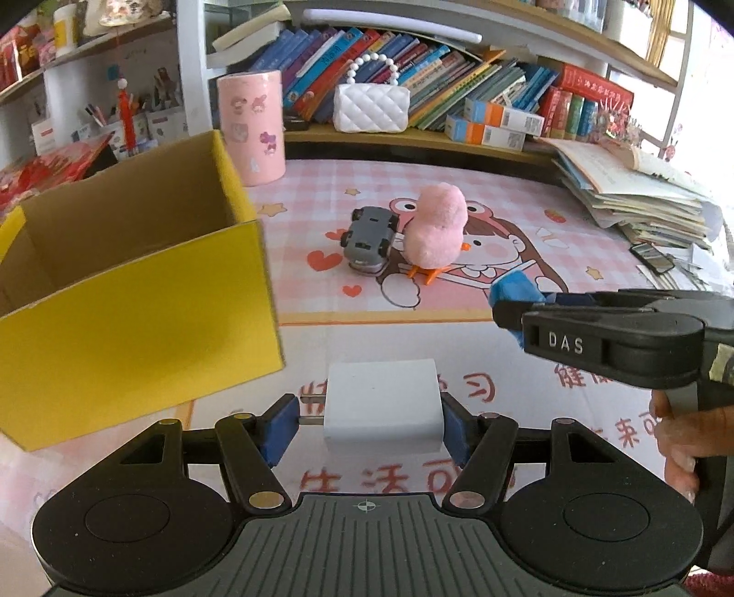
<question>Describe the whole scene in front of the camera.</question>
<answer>A desk with a pink and white patterned covering holds a yellow open box, small toys and a stack of papers, with a shelf of colourful books behind. A black gripper holding a white block fills the foreground, and a hand holds another black device on the right.</answer>
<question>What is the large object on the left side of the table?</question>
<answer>It is an open yellow box.</answer>
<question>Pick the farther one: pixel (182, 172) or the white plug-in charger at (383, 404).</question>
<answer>pixel (182, 172)</answer>
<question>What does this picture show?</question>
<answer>It shows a black gripper holding a white block over a cluttered desk with toys, a yellow box, papers and a row of books.</answer>
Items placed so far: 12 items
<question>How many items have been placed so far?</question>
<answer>12 items</answer>
